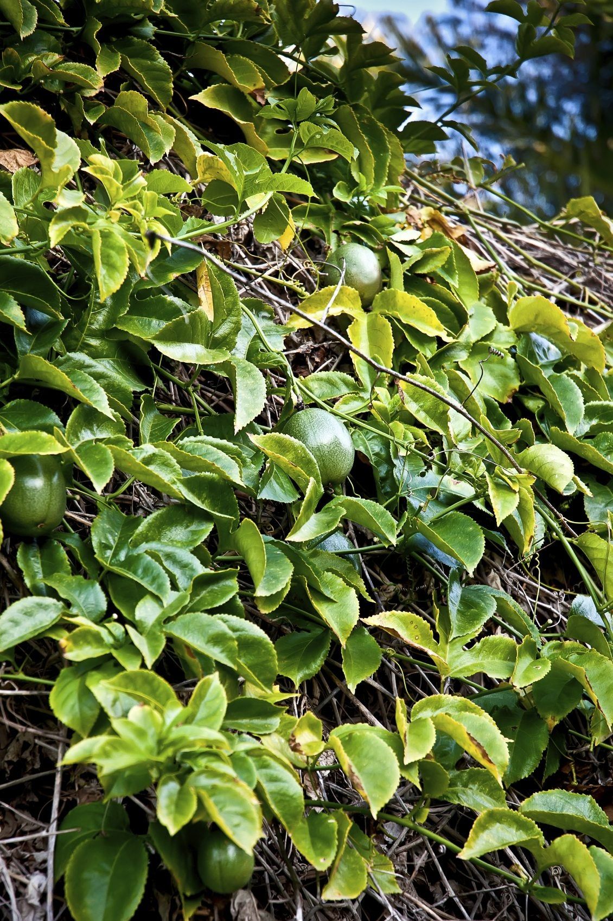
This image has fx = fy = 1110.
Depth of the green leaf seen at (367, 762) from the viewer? 77.3 centimeters.
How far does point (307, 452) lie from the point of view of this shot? 87.2 centimeters.
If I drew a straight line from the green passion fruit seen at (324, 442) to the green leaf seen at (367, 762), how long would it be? 26.1 centimeters.
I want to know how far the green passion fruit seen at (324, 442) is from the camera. 90.2 centimeters.
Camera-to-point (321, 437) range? 90.3 centimeters.
